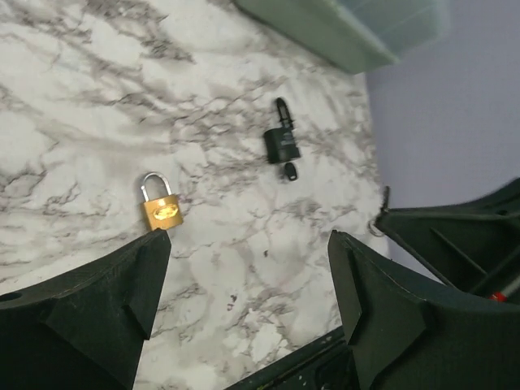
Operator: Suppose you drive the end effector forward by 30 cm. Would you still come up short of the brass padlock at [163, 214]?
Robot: Nope.
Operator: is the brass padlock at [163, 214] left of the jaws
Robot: Yep.
